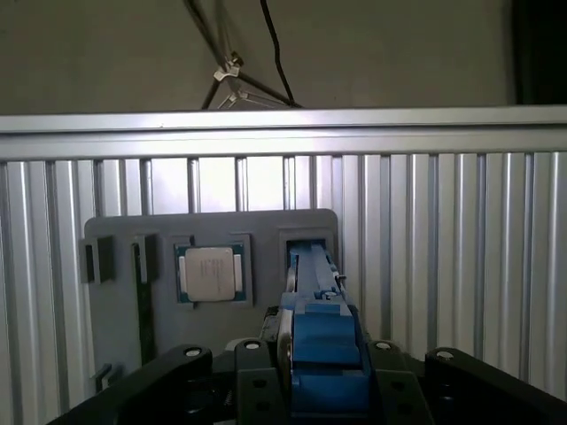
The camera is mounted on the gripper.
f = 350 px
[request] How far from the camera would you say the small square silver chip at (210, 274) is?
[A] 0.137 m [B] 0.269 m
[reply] B
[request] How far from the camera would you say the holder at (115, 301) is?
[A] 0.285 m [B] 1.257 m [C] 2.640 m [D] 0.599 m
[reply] A
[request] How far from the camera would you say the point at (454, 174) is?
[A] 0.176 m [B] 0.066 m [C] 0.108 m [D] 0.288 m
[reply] D
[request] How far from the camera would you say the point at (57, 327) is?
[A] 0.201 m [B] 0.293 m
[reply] B
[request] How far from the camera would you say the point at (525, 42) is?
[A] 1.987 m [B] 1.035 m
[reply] B
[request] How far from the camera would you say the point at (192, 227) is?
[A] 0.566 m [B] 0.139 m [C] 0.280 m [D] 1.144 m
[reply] C
